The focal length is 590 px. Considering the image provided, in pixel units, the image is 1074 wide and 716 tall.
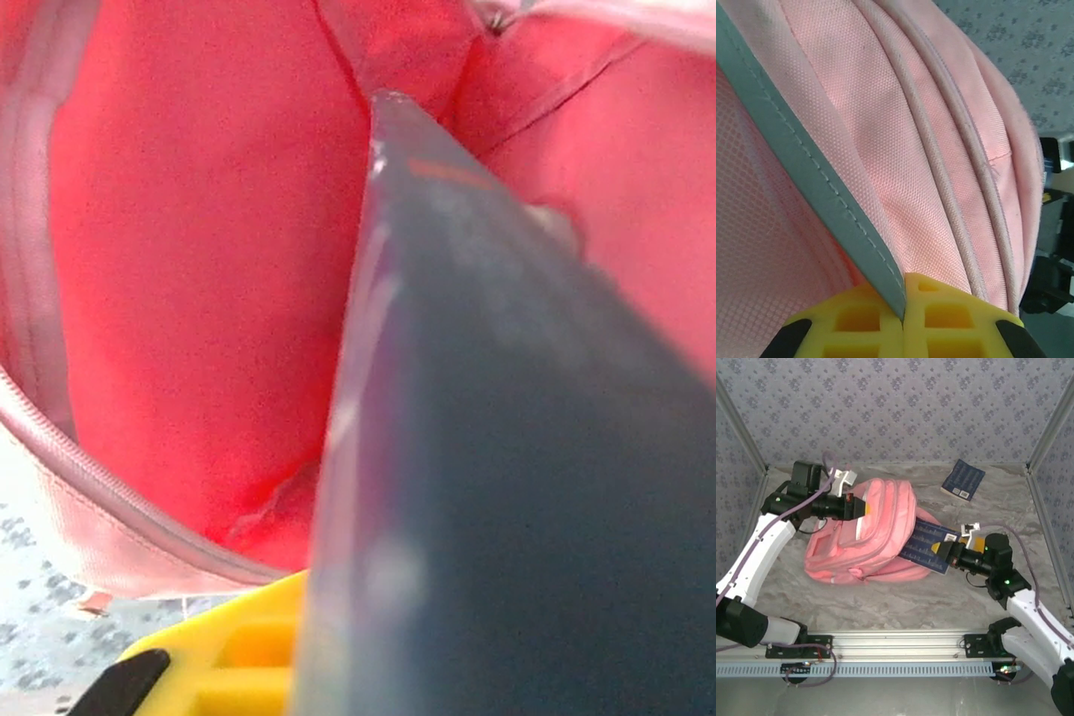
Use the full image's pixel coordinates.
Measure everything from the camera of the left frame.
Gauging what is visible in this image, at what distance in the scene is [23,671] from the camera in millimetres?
679

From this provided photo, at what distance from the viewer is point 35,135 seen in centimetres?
18.0

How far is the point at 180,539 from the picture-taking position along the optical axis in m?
0.166

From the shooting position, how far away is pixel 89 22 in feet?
0.606

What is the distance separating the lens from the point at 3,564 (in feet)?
2.229
